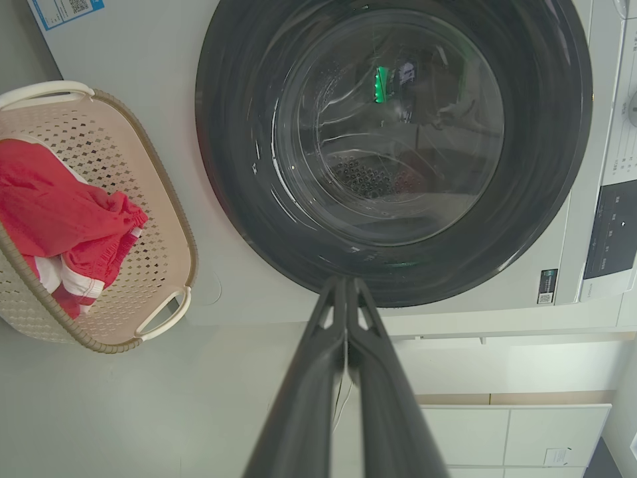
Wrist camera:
**Which object lies further away from the lens, point x=446, y=76 or point x=333, y=168?**
point x=333, y=168

**how far between point x=81, y=40 and point x=68, y=427**
49.5 cm

**How far apart are point x=44, y=392 and point x=333, y=168 in real space, point to point?**
46.0 cm

**What's the 3D distance point x=446, y=76 to point x=425, y=168?**
11.6 cm

**Range to point x=81, y=40?**
42.8 cm

**Report the depth value at point x=44, y=392.**
42.4 cm

